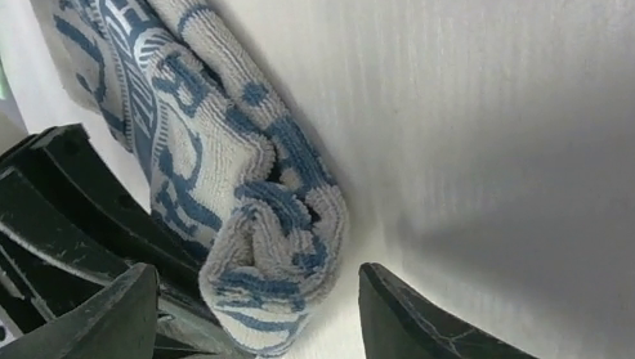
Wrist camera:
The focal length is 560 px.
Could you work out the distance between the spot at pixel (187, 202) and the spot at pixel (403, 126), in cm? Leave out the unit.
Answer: 10.9
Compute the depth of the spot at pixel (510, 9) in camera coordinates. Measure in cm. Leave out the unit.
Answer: 10.3
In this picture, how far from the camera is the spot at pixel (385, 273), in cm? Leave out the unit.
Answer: 13.4
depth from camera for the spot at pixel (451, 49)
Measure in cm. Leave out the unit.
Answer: 11.5
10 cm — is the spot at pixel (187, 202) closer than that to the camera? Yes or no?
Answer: No.
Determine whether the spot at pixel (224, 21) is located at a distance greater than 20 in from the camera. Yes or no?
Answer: No.
